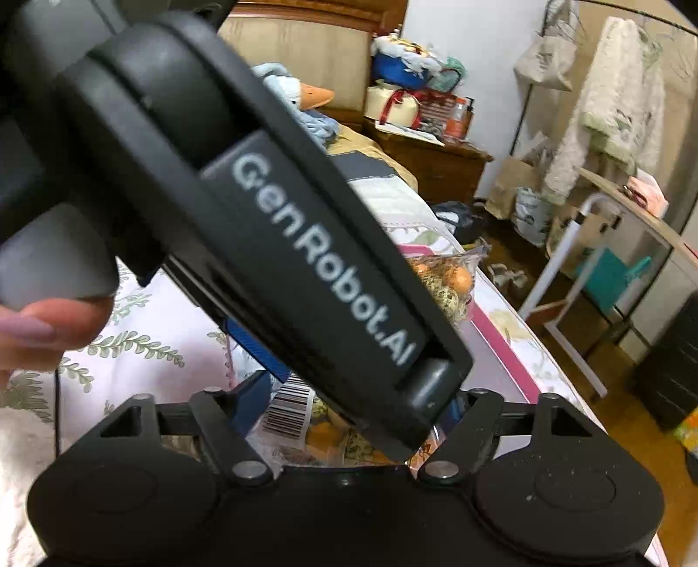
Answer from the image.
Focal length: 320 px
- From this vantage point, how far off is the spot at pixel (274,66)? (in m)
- 0.649m
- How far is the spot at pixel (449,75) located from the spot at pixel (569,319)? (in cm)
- 105.8cm
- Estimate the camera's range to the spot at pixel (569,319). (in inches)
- 42.3in
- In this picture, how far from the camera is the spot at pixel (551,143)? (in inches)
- 48.5in
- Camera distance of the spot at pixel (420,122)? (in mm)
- 1017mm
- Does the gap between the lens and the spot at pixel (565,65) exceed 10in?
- Yes
